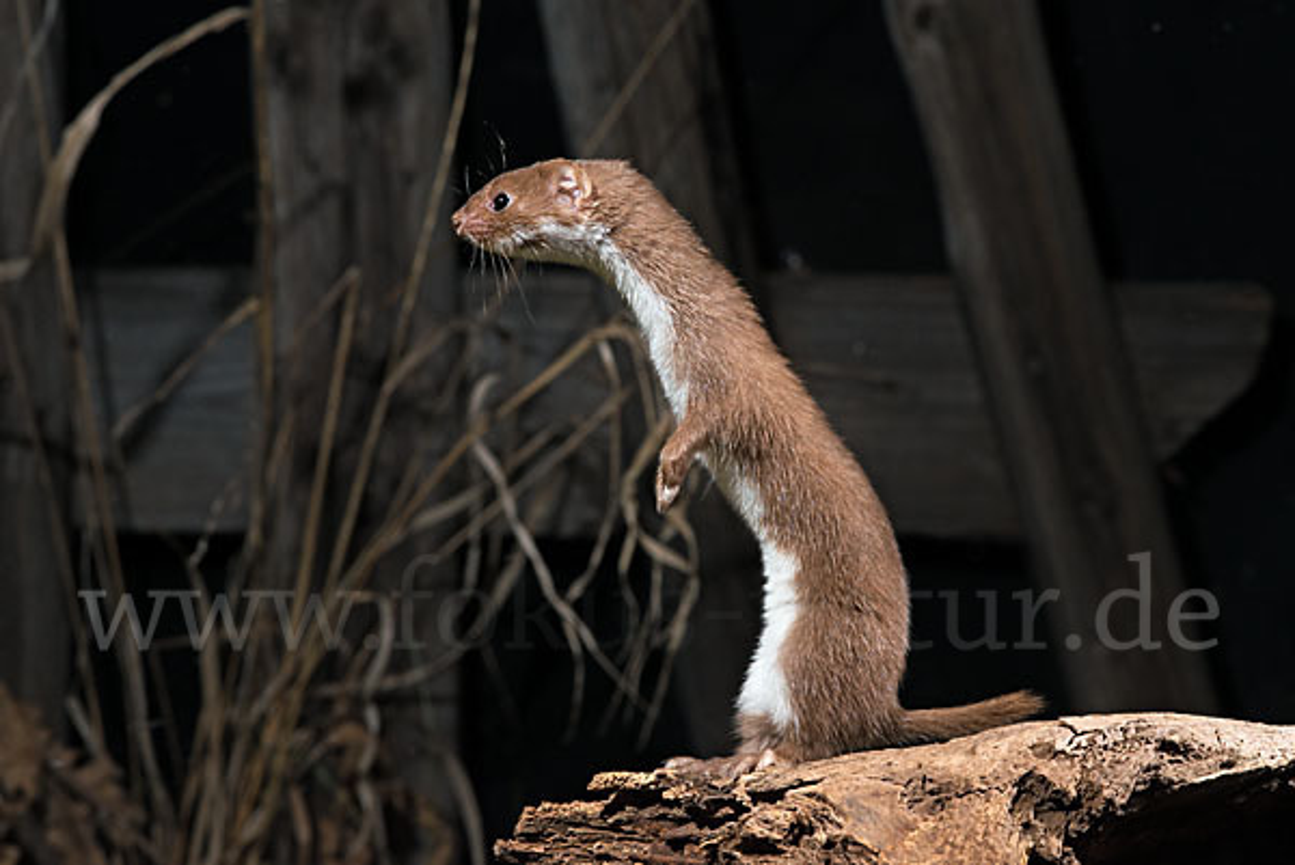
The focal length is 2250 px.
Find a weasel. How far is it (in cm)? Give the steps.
Pixel: (747, 462)
Edges: (570, 160), (907, 743)
Apparent span = √((907 − 570)² + (743 − 160)²) = 673 px
True span ≈ 17.5 cm
Distance from the camera = focal length × true span / apparent span = 2250 × 17.5 / 673 = 58.5 cm
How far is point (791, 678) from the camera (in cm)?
58.5
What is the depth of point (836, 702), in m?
0.585
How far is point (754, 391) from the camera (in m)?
0.583
